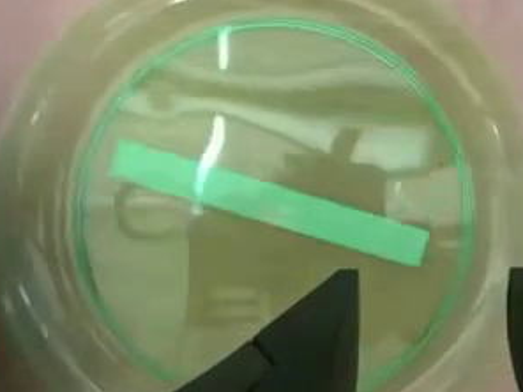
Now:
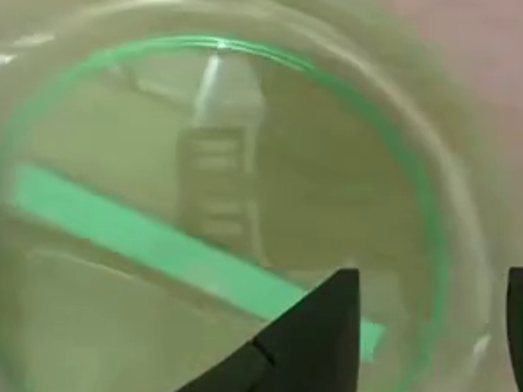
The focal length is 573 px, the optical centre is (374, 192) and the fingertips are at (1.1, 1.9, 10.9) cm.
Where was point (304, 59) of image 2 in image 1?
[335, 26]
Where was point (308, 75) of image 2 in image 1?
[340, 38]
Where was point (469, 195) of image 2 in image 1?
[487, 110]
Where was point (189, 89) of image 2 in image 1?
[246, 62]
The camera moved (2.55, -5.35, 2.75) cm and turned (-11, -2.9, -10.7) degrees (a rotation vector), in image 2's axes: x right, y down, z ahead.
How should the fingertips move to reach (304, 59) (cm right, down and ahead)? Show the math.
Match in image 1: (335, 26)
Lens distortion: small
Without the rotation = (335, 26) rotated by (11, 2.9, 10.7) degrees = (407, -103)
Shift in y = -103 - 59 = -162 px
Pixels from centre = -103 - 192 = -295 px
Depth = (focal length * move down - pixels from centre * move ahead) / shift = (573 * (-5.35) - (-295) * 2.75) / (-162) = (-3065.55 - (-811.25)) / (-162) = -2254.3 / (-162) = 13.9 cm
Right of the camera = (x - centre x) * depth / focal length = (304 - 374) * 13.9 / 573 = -1.7 cm
Down from the camera = (y - centre y) * depth / focal length = (59 - 192) * 13.9 / 573 = -3.2 cm
Offset = (right, down, depth) - fingertips = (-1.7, -3.2, 13.9) - (1.1, 1.9, 10.9) = (-2.8, -5.1, 3.0) cm
If I closed now, would that point be between the fingertips? no
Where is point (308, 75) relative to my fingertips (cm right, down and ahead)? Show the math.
Match in image 1: (340, 38)
Lens distortion: small
Without the rotation = (340, 38) rotated by (11, 2.9, 10.7) degrees = (410, -89)
Shift in y = -89 - 75 = -164 px
Pixels from centre = -89 - 192 = -281 px
Depth = (focal length * move down - pixels from centre * move ahead) / shift = (573 * (-5.35) - (-281) * 2.75) / (-164) = (-3065.55 - (-772.75)) / (-164) = -2292.8 / (-164) = 14.0 cm
Right of the camera = (x - centre x) * depth / focal length = (308 - 374) * 14.0 / 573 = -1.6 cm
Down from the camera = (y - centre y) * depth / focal length = (75 - 192) * 14.0 / 573 = -2.9 cm
Offset = (right, down, depth) - fingertips = (-1.6, -2.9, 14.0) - (1.1, 1.9, 10.9) = (-2.7, -4.8, 3.1) cm
If I closed now, would that point be between the fingertips? no
